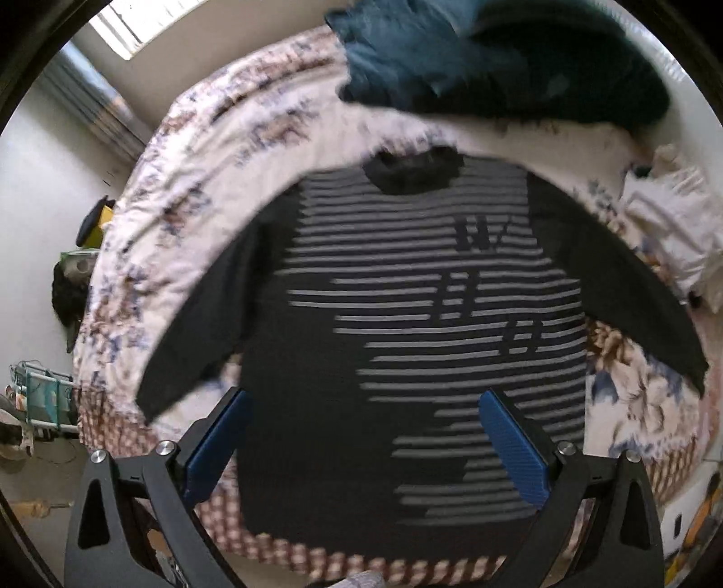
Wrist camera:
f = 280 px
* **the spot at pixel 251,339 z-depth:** 0.412 m
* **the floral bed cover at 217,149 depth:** 0.603 m
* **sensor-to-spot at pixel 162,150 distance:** 0.764 m
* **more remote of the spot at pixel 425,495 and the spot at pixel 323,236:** The spot at pixel 323,236
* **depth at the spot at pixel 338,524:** 0.304 m
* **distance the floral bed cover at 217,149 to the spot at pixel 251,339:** 0.572 m
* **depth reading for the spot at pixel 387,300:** 0.388 m
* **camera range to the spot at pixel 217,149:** 0.606 m
